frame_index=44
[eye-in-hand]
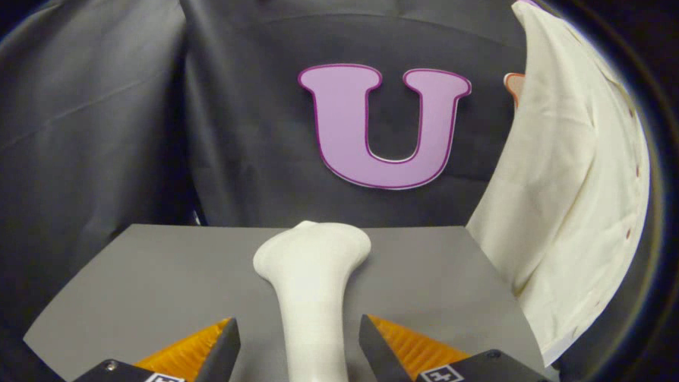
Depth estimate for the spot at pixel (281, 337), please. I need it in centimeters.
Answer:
Around 16.2 cm.
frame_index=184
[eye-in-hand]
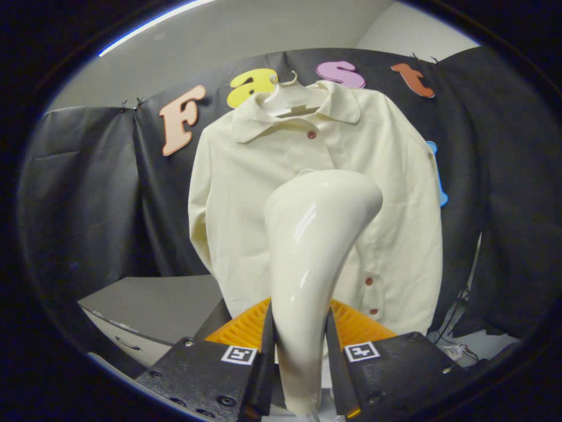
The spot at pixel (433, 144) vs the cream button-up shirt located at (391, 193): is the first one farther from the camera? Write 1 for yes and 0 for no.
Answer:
1
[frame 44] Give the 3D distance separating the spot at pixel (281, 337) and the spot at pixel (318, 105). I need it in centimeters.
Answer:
Around 44.6 cm.
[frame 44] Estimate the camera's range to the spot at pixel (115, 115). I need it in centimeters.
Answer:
Around 30.4 cm.
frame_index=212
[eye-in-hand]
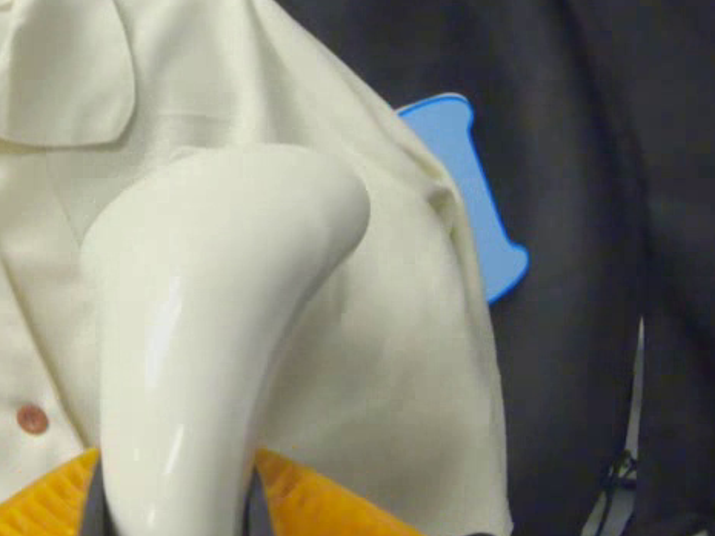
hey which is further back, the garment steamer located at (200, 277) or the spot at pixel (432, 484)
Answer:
The spot at pixel (432, 484).
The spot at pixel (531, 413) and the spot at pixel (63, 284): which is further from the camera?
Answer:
The spot at pixel (531, 413).
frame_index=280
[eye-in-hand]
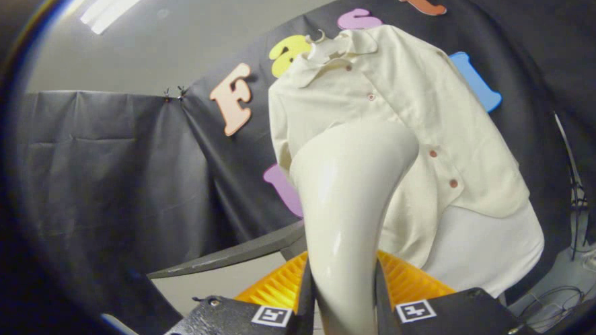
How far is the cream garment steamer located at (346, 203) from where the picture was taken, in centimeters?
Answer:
Around 11.1 cm.
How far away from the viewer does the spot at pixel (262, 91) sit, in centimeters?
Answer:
Around 85.6 cm.
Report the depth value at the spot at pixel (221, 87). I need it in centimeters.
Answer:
Around 93.7 cm.
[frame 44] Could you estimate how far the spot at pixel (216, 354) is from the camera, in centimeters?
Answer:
Around 8.2 cm.
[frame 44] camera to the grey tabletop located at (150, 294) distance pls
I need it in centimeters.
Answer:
Around 17.9 cm.
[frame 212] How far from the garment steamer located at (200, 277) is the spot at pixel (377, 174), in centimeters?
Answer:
Around 14.0 cm.
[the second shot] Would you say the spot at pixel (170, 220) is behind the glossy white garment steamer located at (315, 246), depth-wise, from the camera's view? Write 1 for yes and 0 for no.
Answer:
1
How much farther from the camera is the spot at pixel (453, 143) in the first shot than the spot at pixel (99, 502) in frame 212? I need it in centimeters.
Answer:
38.3 cm.
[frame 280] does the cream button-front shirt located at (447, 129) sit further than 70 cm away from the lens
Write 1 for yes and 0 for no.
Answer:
0
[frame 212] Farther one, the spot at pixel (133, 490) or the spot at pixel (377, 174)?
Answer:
The spot at pixel (377, 174).
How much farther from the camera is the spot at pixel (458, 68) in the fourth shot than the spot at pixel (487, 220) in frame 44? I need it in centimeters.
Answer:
34.3 cm.
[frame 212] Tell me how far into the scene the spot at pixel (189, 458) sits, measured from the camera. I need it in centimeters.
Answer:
Around 9.8 cm.
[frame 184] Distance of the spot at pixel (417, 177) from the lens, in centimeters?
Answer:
Around 26.0 cm.
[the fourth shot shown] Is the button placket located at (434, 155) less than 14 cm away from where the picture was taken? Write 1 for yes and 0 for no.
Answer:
0
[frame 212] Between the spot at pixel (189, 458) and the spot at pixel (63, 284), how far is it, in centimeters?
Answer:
Around 10.8 cm.
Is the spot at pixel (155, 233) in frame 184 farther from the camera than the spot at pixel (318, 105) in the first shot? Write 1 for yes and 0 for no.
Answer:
1
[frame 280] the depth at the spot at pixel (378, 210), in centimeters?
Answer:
Around 11.0 cm.
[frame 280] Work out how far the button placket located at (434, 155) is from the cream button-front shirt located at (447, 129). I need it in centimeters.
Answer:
Around 7.0 cm.
